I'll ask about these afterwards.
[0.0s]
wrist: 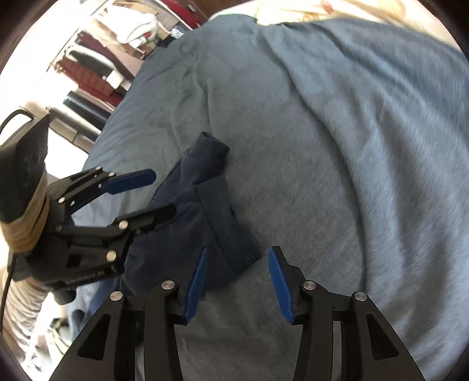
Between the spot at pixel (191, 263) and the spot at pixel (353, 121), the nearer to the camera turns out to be the spot at pixel (191, 263).
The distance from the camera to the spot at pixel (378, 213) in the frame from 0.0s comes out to 93 millimetres.
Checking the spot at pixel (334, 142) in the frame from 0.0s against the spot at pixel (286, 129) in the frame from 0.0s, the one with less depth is the spot at pixel (334, 142) in the frame from 0.0s.
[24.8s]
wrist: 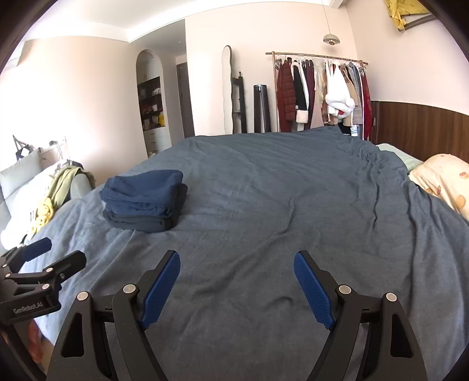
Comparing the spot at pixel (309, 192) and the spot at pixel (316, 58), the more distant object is the spot at pixel (316, 58).
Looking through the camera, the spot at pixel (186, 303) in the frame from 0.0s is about 66 millimetres away.
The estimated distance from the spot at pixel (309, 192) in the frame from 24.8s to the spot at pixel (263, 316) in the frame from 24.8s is 418 millimetres.
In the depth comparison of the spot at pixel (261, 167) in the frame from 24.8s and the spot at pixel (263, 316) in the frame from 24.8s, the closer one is the spot at pixel (263, 316) in the frame from 24.8s.
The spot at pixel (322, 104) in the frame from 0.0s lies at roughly 140 millimetres from the camera.
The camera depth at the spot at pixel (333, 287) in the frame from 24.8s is 71 millimetres.
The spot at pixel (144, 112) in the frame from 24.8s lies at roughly 3485 millimetres from the camera.
